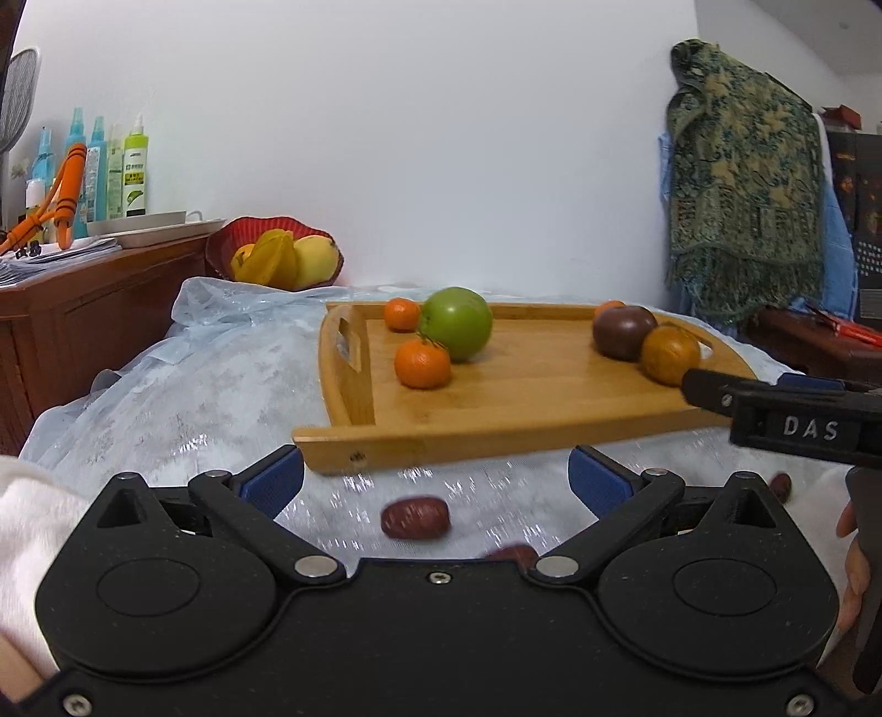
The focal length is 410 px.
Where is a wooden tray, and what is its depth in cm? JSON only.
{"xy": [540, 389], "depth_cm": 30.0}
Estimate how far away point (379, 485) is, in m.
0.20
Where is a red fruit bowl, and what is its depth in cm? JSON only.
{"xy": [243, 230], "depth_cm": 64.0}
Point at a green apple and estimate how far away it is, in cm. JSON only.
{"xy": [457, 317], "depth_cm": 31.6}
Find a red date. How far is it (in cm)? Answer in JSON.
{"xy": [424, 516], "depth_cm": 16.9}
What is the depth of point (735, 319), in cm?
71.7
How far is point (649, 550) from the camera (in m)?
0.06
